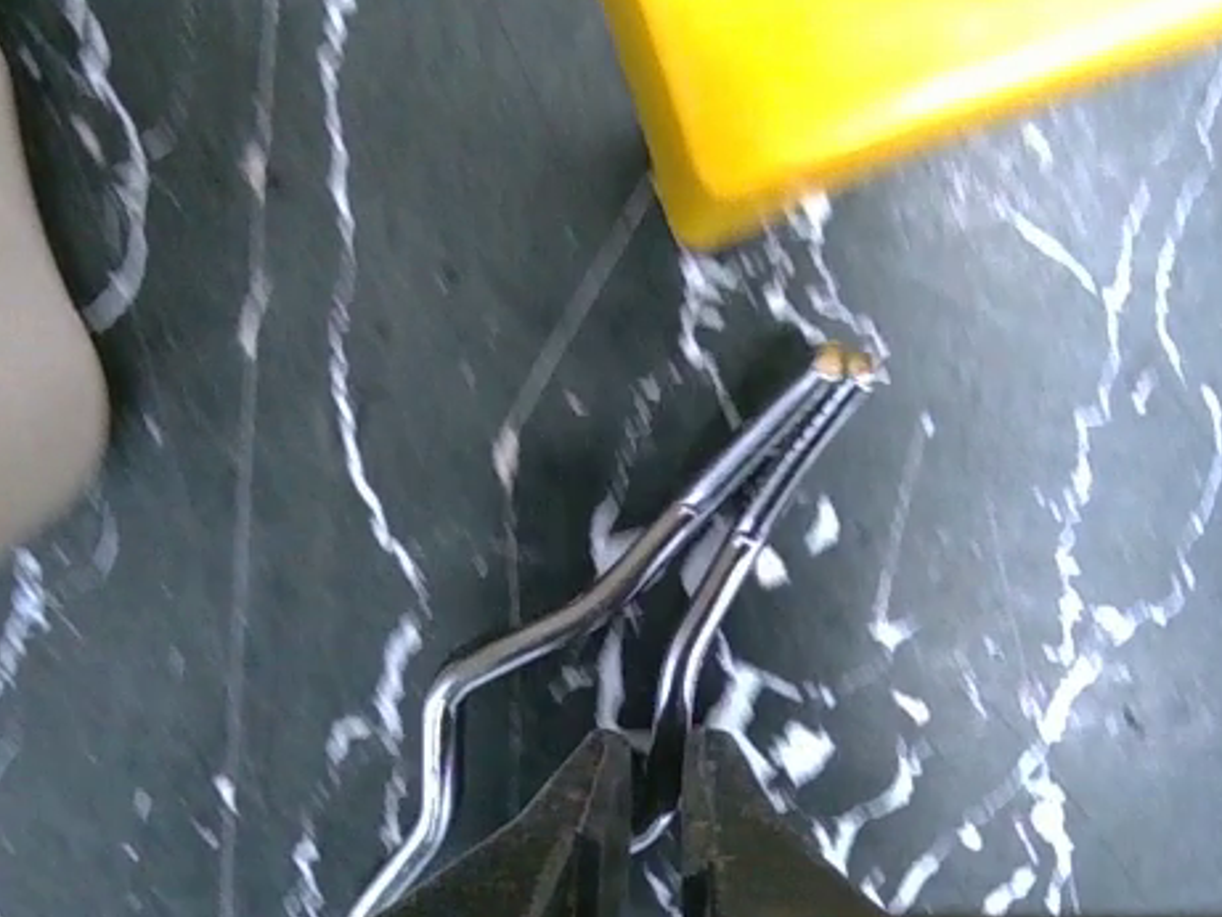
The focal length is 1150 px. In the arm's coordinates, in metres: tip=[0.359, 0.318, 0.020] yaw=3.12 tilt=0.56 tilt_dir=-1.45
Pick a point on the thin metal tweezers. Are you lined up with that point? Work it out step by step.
Thin metal tweezers: at (738, 488)
Spot straight below the gripper: (652, 751)
Gap right in the image ≈ 0.011 m
Gap up in the image ≈ 0.034 m
Image right, in the arm's axes = (cos(yaw), sin(yaw)) = (cos(3.12), sin(3.12)) = (-1.000, 0.022)
Image up, in the arm's axes = (-sin(yaw), cos(yaw)) = (-0.022, -1.000)
Move = gap right * image right + gap up * image up = 0.011 * (-1.000, 0.022) + 0.034 * (-0.022, -1.000) = (-0.012, -0.034) m
New position = tip + move = (0.359, 0.318) + (-0.012, -0.034) = (0.347, 0.284) m
Length of the move = sqrt((-0.012)^2 + (-0.034)^2) = 0.036 m
Lined up (within 0.02 m)? 0.036 >= 0.02, so no
